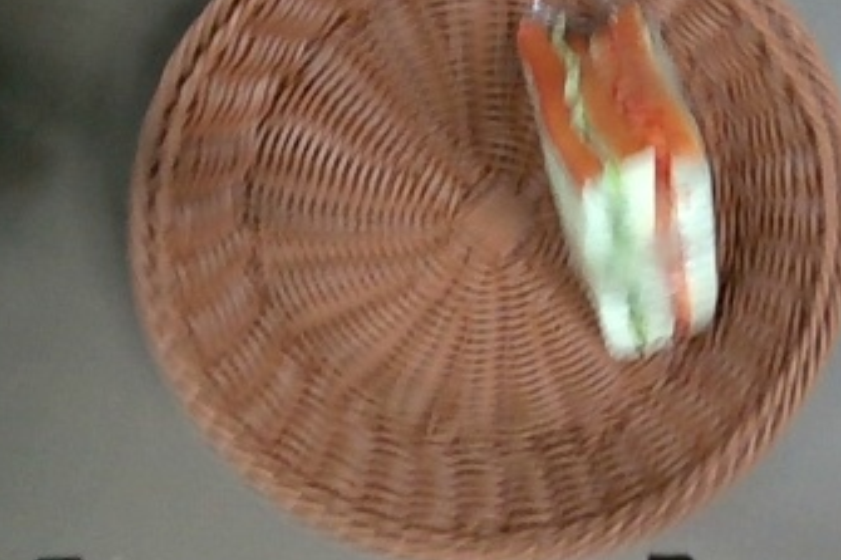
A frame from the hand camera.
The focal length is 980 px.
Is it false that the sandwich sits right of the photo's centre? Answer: no
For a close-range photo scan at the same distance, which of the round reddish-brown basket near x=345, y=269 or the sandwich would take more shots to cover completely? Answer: the round reddish-brown basket
